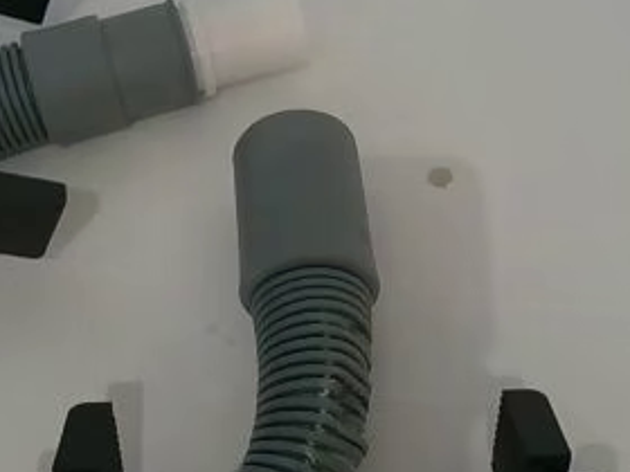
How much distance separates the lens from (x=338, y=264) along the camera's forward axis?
15.2 cm

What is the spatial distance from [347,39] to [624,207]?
0.236 ft

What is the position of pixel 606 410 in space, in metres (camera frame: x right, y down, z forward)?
(0.052, 0.031, 0.158)

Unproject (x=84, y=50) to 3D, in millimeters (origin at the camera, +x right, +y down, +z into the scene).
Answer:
(-48, -38, 184)

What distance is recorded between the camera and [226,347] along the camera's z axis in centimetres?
17.1

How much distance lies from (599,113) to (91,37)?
0.351 feet

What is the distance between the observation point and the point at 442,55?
20.2cm

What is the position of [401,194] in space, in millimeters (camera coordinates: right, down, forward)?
(18, -8, 185)

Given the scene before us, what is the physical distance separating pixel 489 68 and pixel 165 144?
0.239 feet

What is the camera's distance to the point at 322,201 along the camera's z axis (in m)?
0.157

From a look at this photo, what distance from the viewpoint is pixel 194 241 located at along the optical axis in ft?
0.602

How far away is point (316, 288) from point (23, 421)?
6.5 cm

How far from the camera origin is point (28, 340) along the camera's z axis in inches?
6.90

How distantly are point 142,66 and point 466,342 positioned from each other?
0.088 metres

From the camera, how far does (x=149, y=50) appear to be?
0.613 ft

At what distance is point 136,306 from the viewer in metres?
0.177

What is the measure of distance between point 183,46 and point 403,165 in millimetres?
52

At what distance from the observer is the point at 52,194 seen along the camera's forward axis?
0.547ft
